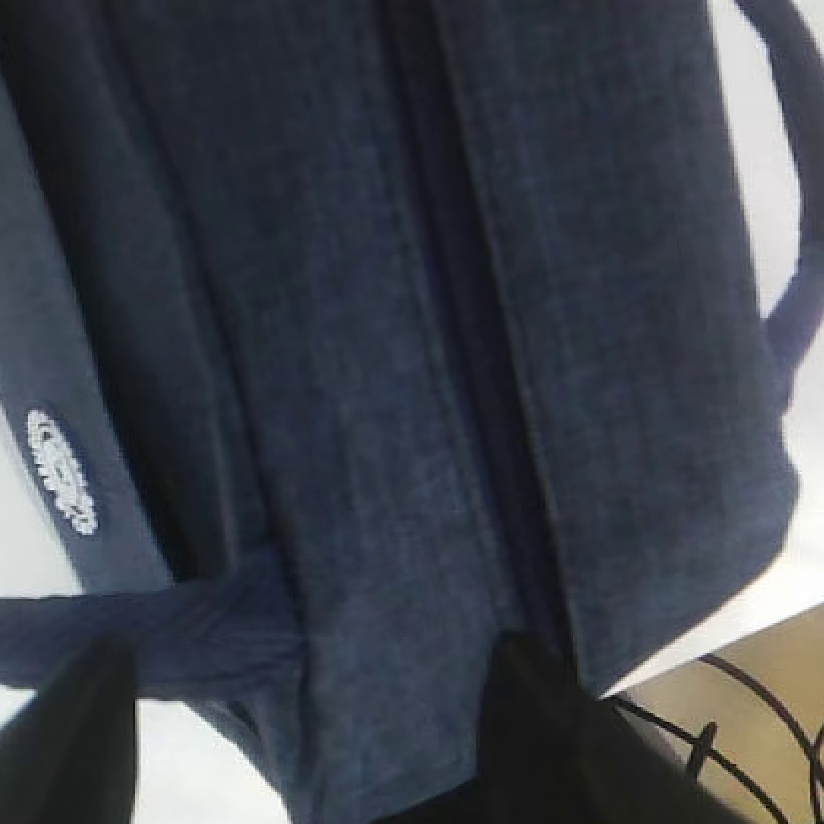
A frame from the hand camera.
In which lateral direction, left or right, does the bag at <418, 379> sit relative to the gripper? Right
Could you estimate how far the bag at <418, 379> is from the camera (inches)? A rough figure will do. Spell it out. Six inches
